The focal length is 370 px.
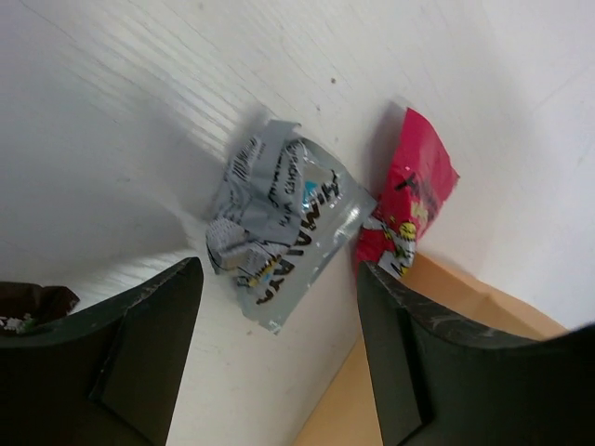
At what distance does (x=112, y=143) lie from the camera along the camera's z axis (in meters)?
0.128

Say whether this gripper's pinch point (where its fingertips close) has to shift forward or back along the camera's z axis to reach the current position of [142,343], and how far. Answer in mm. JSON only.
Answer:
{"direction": "back", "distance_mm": 58}

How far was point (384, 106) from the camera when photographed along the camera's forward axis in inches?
7.21

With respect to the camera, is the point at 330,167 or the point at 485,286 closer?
the point at 330,167

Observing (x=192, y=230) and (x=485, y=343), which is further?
(x=192, y=230)

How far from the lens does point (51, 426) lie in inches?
2.45

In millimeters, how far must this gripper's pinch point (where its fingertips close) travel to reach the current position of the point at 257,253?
11

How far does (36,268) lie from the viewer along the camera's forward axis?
131 mm

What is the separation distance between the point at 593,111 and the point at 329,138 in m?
0.270

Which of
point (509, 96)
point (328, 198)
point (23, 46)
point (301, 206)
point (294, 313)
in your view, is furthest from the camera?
point (509, 96)

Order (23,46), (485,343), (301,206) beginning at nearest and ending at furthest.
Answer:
(485,343), (23,46), (301,206)

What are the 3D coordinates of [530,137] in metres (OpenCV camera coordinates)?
(0.177, -0.066, 0.266)

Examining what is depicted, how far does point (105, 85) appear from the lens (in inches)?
4.70

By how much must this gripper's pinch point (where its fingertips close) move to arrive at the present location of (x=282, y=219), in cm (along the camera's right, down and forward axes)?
(0.2, -2.0, 0.6)

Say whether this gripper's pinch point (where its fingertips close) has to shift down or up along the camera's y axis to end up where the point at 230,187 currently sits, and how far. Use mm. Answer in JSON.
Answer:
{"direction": "up", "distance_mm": 33}

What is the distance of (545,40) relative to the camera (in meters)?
0.228

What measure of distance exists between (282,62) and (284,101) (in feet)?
0.050

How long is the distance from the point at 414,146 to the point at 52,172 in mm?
153

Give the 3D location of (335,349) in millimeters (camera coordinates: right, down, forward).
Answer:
(31, 84, 249)

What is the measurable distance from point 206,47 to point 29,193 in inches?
3.11

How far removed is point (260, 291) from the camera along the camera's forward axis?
0.175 metres

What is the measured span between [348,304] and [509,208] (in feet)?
0.548

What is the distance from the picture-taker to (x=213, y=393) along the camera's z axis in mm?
206

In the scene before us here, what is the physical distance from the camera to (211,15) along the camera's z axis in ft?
0.416

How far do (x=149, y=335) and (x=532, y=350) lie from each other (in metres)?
0.086

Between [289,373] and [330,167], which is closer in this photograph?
[330,167]

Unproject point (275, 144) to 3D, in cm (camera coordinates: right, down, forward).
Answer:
(-0.6, -3.4, 15.2)
